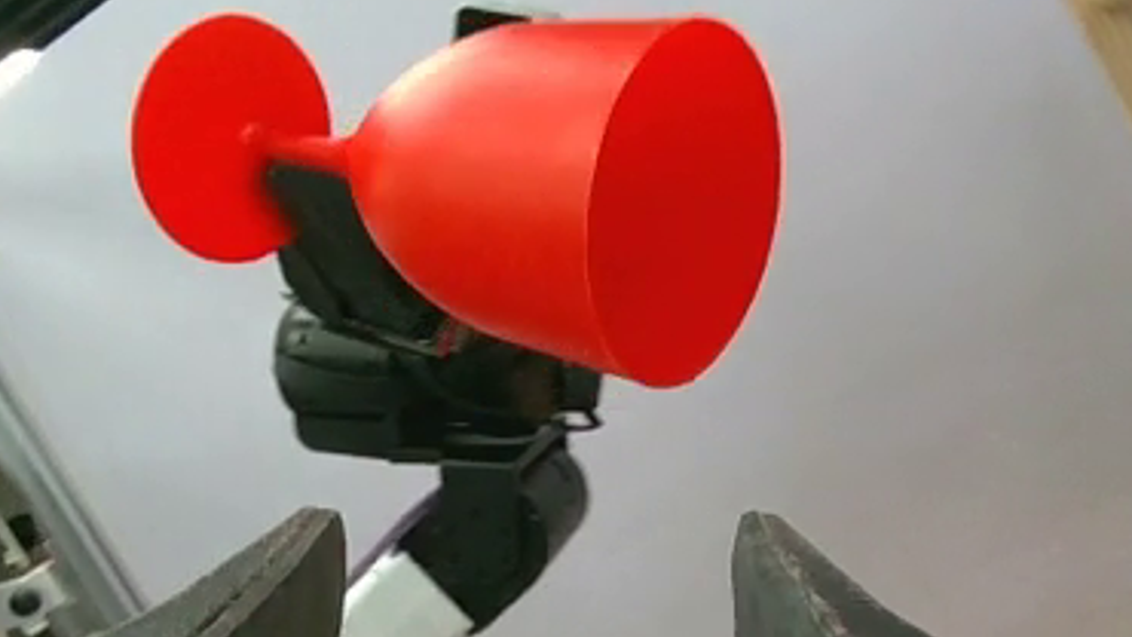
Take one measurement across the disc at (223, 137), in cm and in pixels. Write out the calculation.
Physical size ≈ 7.2 cm
Endpoints: (184, 247), (265, 23)
Size in pixels = √((265 - 184)² + (247 - 23)²) = 238 px
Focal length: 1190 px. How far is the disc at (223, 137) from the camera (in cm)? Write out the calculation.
Depth = focal length × physical size / size in pixels = 1190 × 7.2 / 238 = 36.0 cm
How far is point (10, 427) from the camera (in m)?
0.93
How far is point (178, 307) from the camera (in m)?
0.92
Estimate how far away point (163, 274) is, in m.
0.91
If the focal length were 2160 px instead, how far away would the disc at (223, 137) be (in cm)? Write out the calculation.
Depth = focal length × physical size / size in pixels = 2160 × 7.2 / 238 = 65.3 cm
